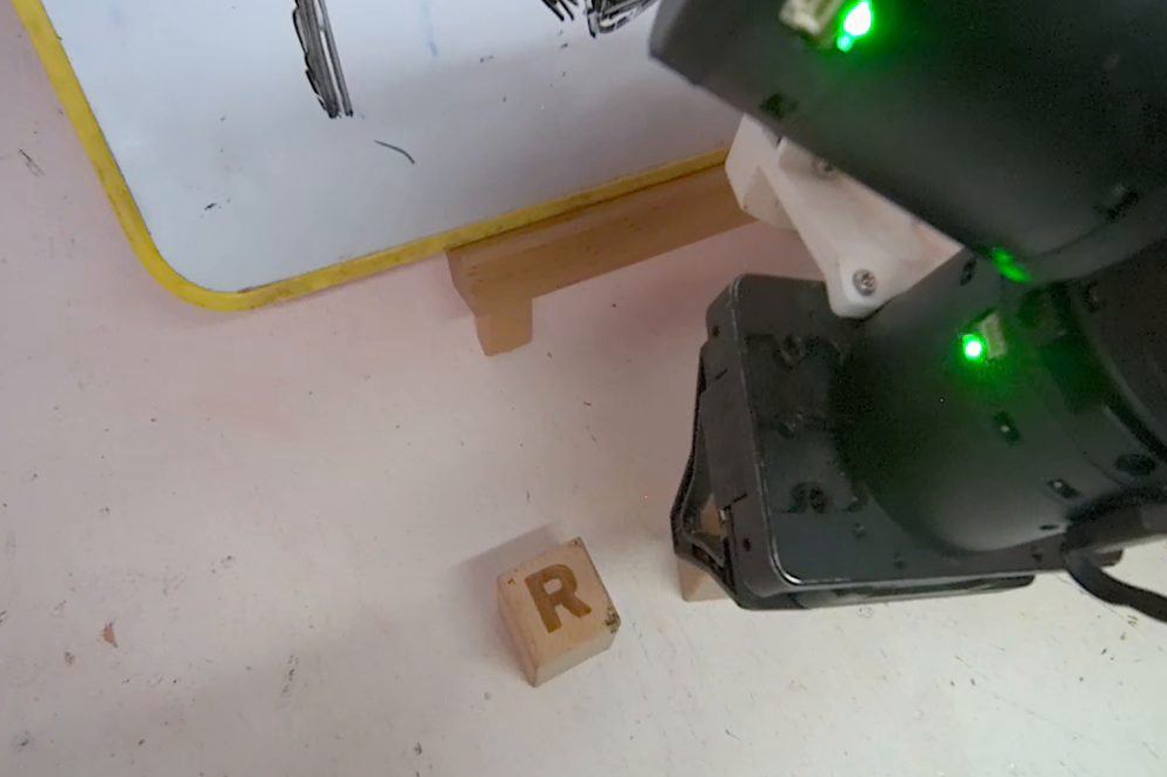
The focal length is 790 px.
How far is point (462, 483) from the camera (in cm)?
28.7
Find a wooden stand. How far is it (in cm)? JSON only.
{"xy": [685, 209], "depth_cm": 28.1}
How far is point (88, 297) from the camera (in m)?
0.298
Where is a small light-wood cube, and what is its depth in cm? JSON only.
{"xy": [559, 616], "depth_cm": 24.0}
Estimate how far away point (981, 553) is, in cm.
17.4
